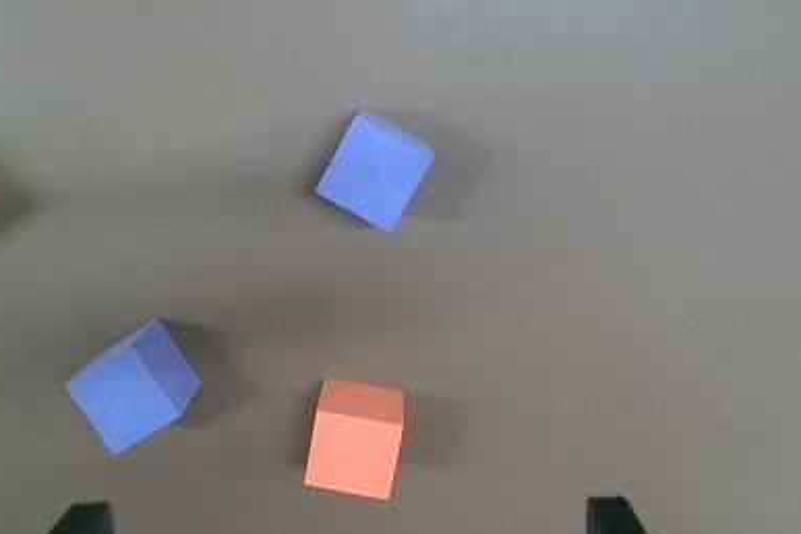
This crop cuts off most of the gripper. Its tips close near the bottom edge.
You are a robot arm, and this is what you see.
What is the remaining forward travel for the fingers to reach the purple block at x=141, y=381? The fingertips would come level with the purple block at x=141, y=381 after a forward move of 0.376 m.
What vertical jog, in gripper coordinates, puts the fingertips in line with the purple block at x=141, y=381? The up/down offset of the purple block at x=141, y=381 from the tool axis, in the end effector's frame, is 0.096 m down.
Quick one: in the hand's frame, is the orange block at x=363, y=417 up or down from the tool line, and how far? The up/down move of the end effector in its own frame that lines it up with the orange block at x=363, y=417 is 0.128 m down.
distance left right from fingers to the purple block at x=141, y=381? To be in line with the purple block at x=141, y=381, the fingertips should slide 0.167 m left.
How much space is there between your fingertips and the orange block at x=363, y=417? The separation between the fingertips and the orange block at x=363, y=417 measures 0.414 m.
